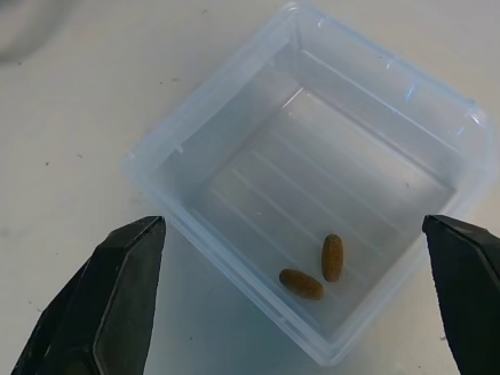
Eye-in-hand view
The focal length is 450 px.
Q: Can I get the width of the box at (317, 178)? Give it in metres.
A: Approx. 0.11 m.
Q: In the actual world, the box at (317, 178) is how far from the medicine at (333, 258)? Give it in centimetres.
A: Approx. 4 cm.
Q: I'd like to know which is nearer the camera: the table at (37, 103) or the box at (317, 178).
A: The box.
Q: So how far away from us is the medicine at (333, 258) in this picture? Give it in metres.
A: Approx. 0.17 m.
